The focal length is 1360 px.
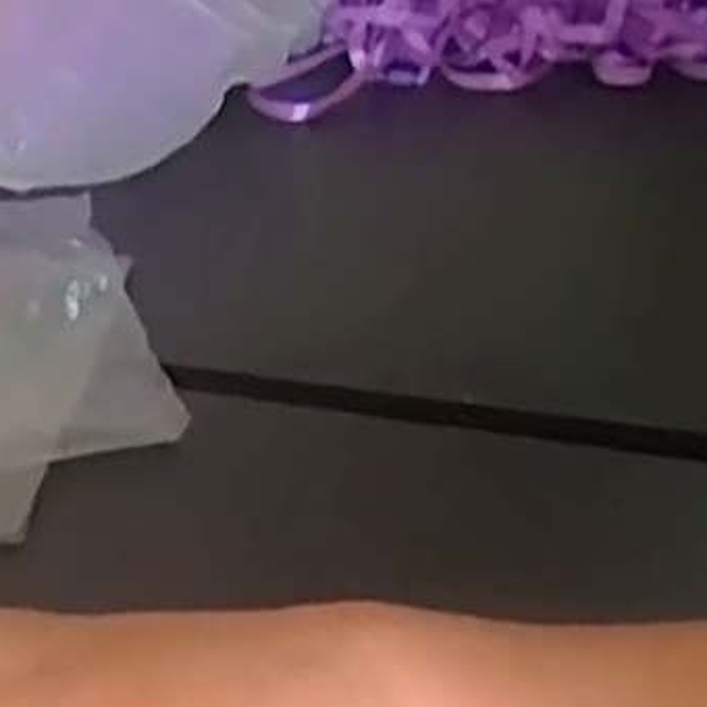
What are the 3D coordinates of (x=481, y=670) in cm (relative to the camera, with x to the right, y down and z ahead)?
(2.5, 6.3, 26.9)

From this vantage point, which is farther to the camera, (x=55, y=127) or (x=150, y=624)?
(x=55, y=127)

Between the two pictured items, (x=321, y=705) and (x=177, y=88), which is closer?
(x=321, y=705)

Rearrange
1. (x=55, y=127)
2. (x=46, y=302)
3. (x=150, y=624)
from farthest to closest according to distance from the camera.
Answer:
(x=55, y=127) > (x=46, y=302) > (x=150, y=624)

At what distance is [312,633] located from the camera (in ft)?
0.836

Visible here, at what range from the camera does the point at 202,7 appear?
69.7 cm

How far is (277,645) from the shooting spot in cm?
24.9

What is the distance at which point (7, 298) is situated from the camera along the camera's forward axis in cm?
58.4

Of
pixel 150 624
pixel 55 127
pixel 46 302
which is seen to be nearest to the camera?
pixel 150 624

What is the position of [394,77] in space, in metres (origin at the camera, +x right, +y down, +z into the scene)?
(0.024, -0.164, 0.810)

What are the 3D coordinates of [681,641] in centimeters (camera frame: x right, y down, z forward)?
(7.4, 6.6, 31.3)

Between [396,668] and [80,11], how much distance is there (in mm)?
491

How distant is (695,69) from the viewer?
0.780m

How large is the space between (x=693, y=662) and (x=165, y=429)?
24.8cm

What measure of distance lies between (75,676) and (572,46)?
25.18 inches

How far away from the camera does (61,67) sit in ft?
2.179

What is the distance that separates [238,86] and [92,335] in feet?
0.818

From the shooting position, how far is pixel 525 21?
798mm

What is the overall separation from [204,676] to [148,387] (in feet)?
0.966

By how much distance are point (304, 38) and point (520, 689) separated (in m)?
0.600

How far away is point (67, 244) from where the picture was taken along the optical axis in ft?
2.026

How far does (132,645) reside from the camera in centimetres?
23.3
